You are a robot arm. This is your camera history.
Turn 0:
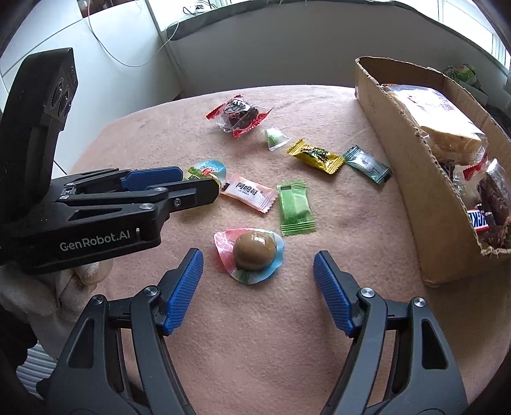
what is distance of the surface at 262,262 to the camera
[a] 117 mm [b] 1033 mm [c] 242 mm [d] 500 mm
a
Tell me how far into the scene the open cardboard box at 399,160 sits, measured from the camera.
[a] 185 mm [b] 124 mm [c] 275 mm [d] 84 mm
b
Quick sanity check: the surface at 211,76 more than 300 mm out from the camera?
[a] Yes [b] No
a
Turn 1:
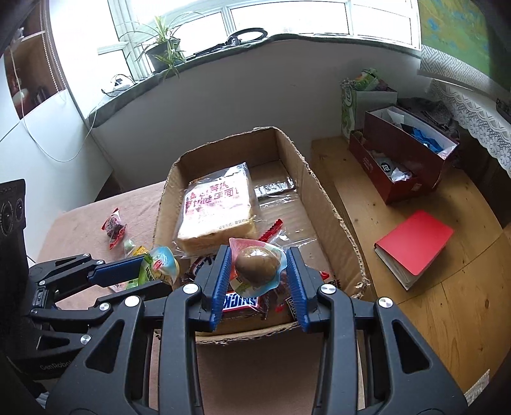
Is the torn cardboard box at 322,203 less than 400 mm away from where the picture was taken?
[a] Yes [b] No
a
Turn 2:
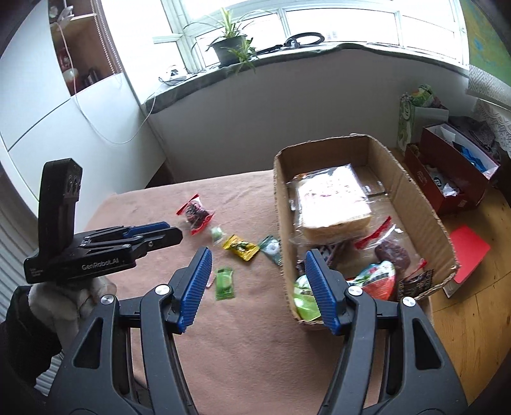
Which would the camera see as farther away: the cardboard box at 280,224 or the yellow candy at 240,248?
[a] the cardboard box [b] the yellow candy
b
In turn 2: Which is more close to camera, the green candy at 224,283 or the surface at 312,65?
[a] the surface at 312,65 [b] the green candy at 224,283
b
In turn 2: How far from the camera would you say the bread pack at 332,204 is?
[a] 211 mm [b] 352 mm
a
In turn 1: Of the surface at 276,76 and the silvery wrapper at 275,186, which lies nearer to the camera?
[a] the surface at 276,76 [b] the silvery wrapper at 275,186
b
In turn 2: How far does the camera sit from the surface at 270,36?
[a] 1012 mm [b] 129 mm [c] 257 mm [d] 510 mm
a
